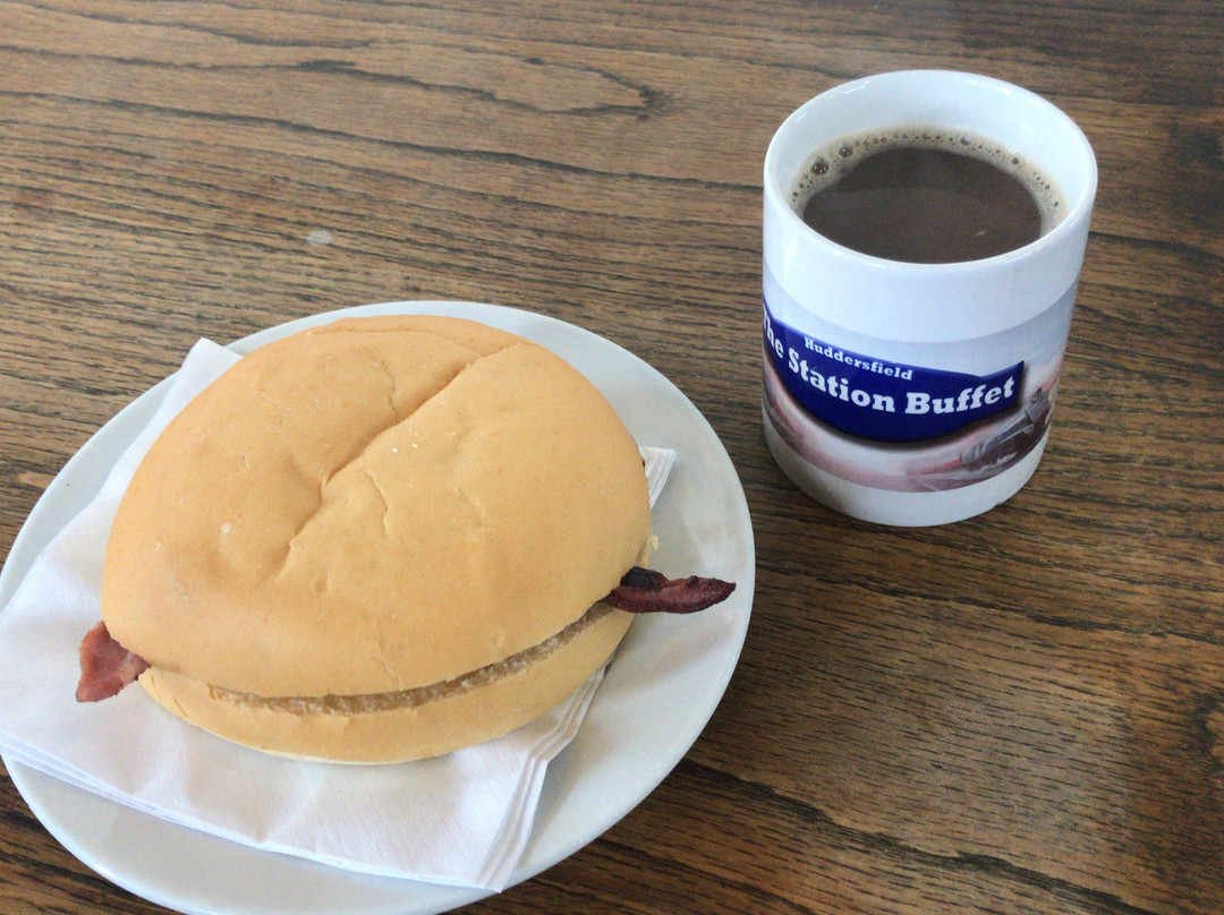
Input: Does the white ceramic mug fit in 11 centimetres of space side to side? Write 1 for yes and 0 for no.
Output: 1
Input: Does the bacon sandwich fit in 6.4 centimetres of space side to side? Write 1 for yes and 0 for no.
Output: 0
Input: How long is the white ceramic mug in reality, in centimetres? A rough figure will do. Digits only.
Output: 12
